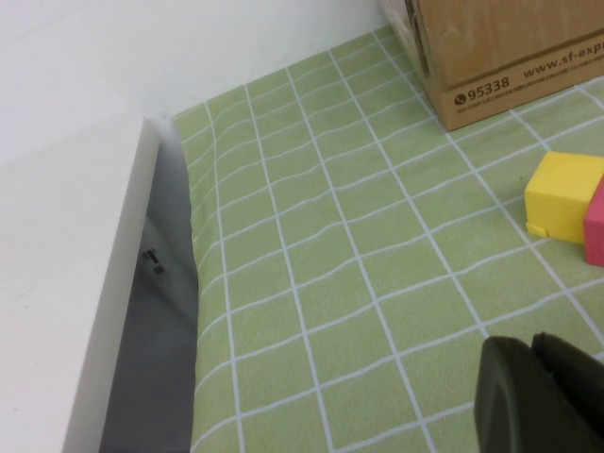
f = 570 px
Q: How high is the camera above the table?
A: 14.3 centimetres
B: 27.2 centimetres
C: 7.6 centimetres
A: B
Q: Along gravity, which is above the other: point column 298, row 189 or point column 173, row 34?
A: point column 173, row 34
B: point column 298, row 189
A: A
